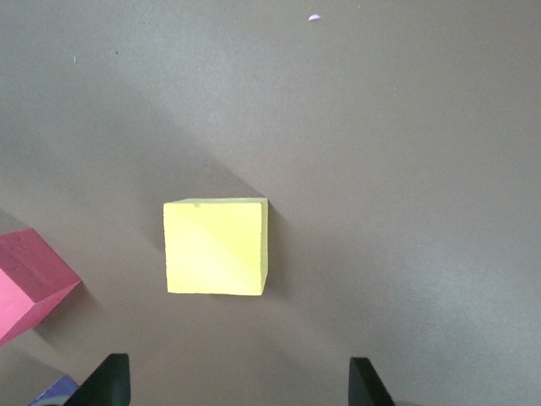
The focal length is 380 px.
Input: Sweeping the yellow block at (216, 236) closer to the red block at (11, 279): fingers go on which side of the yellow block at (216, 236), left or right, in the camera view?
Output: right
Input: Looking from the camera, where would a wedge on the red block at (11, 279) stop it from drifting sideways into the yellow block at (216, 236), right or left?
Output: right
